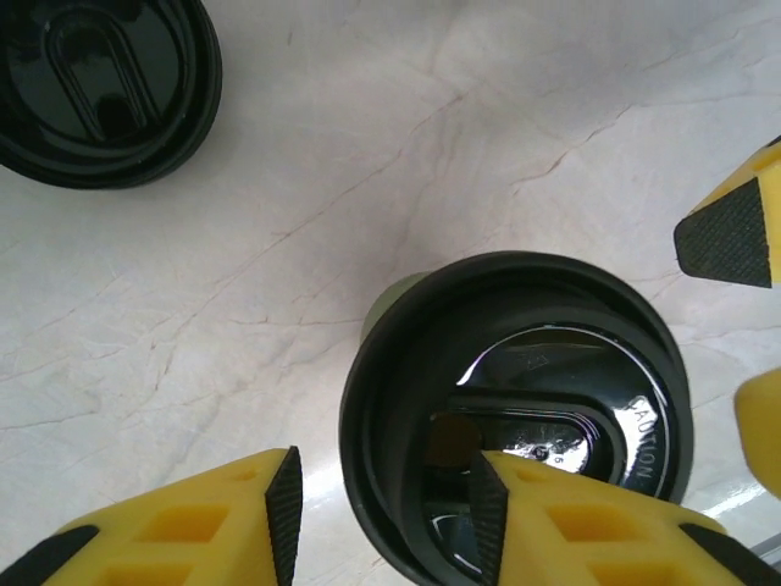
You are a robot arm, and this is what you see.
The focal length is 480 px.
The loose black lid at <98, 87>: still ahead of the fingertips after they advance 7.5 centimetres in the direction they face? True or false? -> true
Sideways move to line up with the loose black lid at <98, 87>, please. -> left 105 millimetres
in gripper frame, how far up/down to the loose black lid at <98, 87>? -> up 64 millimetres
